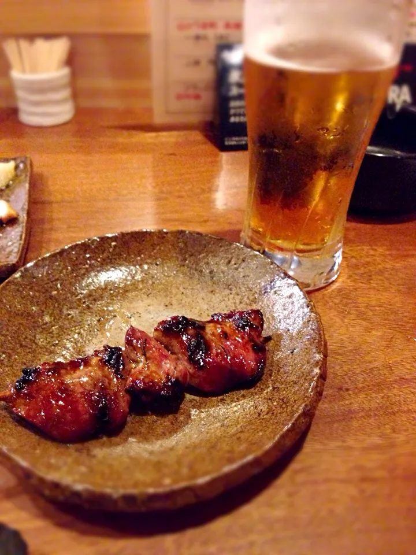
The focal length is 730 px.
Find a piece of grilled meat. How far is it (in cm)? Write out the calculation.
Pixel: (218, 348)
Endpoints: (154, 336), (265, 356)
Size in pixels = √((265 − 154)² + (356 − 336)²) = 113 px
True size ≈ 5.1 cm
Distance = focal length × true size / size in pixels = 730 × 5.1 / 113 = 32.9 cm
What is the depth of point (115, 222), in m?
0.444
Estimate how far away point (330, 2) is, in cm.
31.3
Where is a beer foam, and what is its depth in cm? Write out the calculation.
Pixel: (320, 51)
Endpoints: (244, 48), (399, 55)
Size in pixels = √((399 − 244)² + (55 − 48)²) = 155 px
True size ≈ 6.8 cm
Distance = focal length × true size / size in pixels = 730 × 6.8 / 155 = 32.0 cm
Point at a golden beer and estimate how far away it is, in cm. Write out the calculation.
Pixel: (308, 140)
Endpoints: (282, 251), (329, 43)
Size in pixels = √((329 − 282)² + (251 − 43)²) = 213 px
True size ≈ 10.2 cm
Distance = focal length × true size / size in pixels = 730 × 10.2 / 213 = 35.0 cm
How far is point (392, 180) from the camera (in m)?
0.420
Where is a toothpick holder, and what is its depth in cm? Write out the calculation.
Pixel: (44, 97)
Endpoints: (14, 87), (74, 106)
Size in pixels = √((74 − 14)² + (106 − 87)²) = 63 px
True size ≈ 5.0 cm
Distance = focal length × true size / size in pixels = 730 × 5.0 / 63 = 57.9 cm
